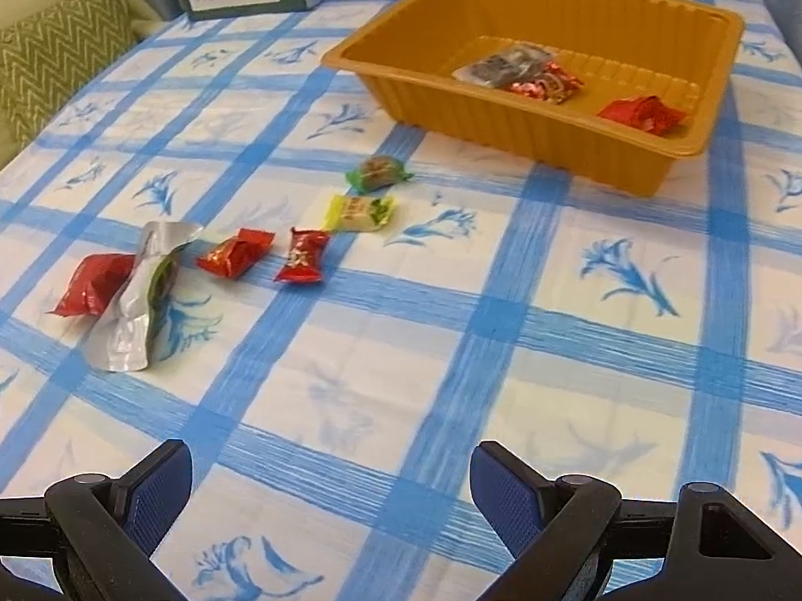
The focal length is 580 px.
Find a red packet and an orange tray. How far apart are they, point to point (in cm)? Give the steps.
Red packet: at (248, 247), depth: about 36.1 cm
Orange tray: at (631, 41), depth: about 39.4 cm
Offset in the image plane: about 35.1 cm
Depth offset = 39.4 - 36.1 = 3.3 cm
Distance = sqrt(offset in the image plane^2 + depth offset^2) = sqrt(35.1^2 + 3.3^2) = 35.3 cm
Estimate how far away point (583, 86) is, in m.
0.391
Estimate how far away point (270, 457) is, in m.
0.273
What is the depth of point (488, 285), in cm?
30.9
